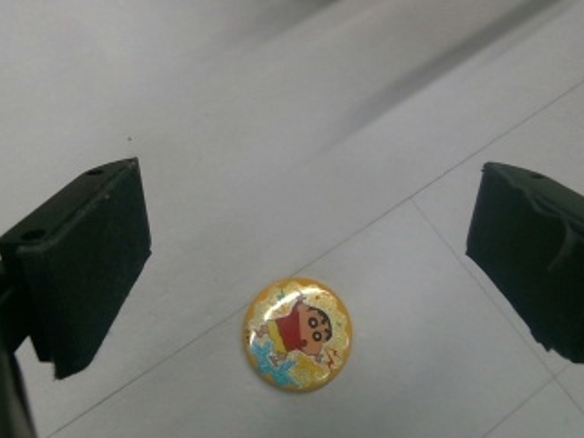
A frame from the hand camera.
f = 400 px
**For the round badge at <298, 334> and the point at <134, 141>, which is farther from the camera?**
The point at <134, 141>.

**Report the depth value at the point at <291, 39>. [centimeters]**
20.7 cm.

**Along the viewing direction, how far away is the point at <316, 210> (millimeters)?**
180 mm.

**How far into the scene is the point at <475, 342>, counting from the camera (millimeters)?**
165 mm.

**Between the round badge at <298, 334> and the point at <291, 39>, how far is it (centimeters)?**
14.9 cm.

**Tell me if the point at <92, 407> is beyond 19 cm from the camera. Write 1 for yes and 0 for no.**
0

